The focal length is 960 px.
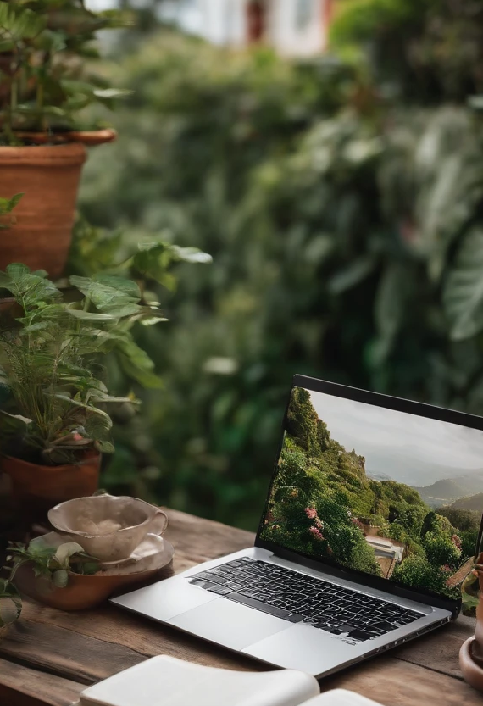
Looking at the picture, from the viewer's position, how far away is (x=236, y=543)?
150cm

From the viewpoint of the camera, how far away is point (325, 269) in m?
3.48

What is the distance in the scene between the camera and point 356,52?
11.4 feet

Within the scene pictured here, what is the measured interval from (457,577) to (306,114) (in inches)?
116

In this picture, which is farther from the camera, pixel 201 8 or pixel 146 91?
pixel 201 8

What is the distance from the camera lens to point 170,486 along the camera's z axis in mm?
3638

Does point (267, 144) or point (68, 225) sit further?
point (267, 144)

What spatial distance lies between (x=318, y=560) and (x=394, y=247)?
1944 mm

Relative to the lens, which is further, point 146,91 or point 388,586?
point 146,91

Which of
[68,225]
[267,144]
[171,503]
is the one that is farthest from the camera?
[267,144]

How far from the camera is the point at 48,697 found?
105 centimetres

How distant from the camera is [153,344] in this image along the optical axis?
3.83 meters

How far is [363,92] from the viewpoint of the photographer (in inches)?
135

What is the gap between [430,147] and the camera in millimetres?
2799

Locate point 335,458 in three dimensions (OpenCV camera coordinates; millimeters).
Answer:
(131, 145, 1330)

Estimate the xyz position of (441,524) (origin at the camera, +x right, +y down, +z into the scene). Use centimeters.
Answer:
(25, 22, 122)

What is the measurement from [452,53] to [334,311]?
3.25ft

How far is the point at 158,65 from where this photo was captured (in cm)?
495

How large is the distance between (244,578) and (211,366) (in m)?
2.31

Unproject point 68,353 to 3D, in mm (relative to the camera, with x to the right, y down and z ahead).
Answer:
(-249, 1, 1381)

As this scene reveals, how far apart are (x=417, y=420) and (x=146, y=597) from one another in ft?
1.41

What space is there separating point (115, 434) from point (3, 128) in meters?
0.64

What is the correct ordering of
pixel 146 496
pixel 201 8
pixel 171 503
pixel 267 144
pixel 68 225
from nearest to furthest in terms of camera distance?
pixel 68 225 → pixel 146 496 → pixel 171 503 → pixel 267 144 → pixel 201 8
